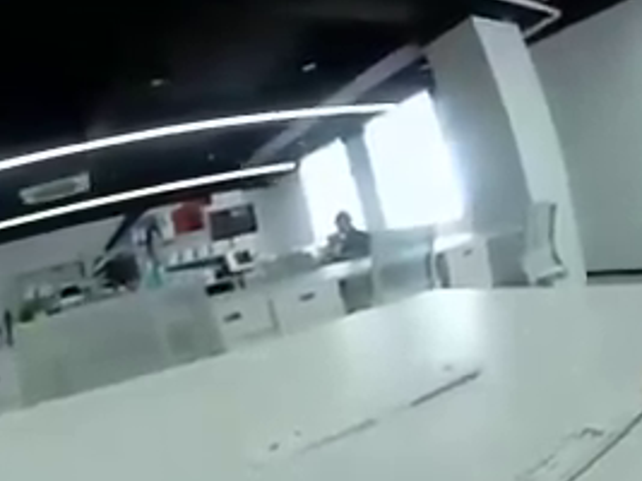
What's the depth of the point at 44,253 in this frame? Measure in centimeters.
433.8 centimeters.
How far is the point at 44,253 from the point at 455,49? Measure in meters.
4.204 meters.
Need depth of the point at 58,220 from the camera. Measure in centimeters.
443.7 centimeters.
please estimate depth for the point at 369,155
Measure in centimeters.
548.4 centimeters.
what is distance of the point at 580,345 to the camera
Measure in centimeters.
58.4 centimeters.
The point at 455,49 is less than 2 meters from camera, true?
No.
